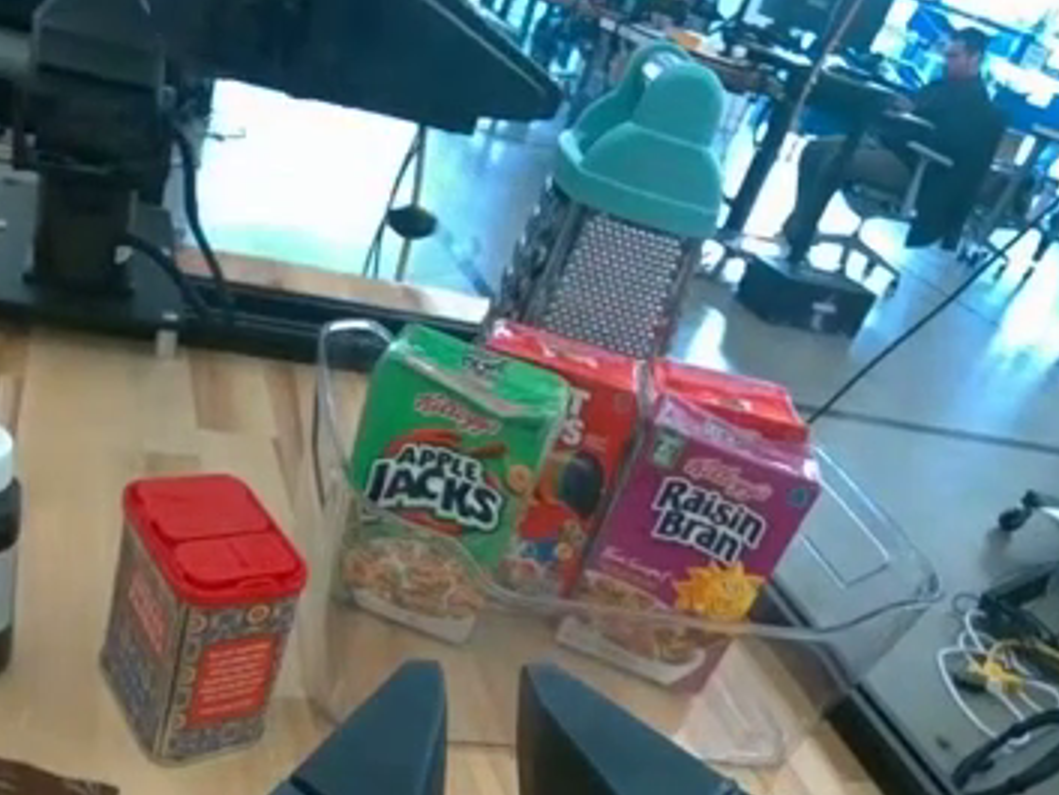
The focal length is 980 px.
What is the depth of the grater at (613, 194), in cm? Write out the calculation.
True size ~ 7.9 cm
Endpoints: (555, 171), (708, 232)
Apparent size = sqrt((708 - 555)**2 + (232 - 171)**2) = 165 px
Depth = focal length * true size / apparent size = 980 * 7.9 / 165 = 46.9 cm
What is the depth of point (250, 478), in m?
0.512
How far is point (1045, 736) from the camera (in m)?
1.833
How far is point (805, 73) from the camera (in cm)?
408.9
